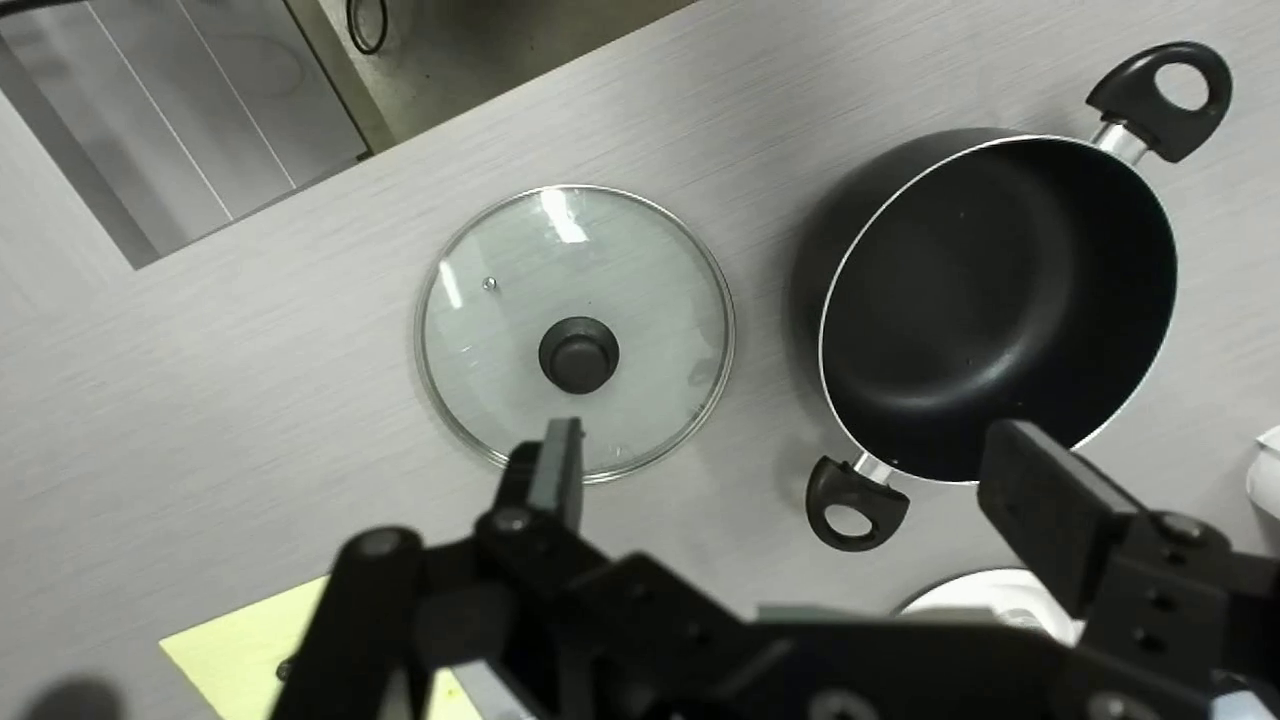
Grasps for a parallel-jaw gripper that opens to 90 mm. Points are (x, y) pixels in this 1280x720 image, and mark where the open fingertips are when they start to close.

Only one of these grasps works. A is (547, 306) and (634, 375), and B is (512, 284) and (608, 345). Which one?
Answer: A

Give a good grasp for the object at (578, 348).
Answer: [[528, 349], [630, 351]]

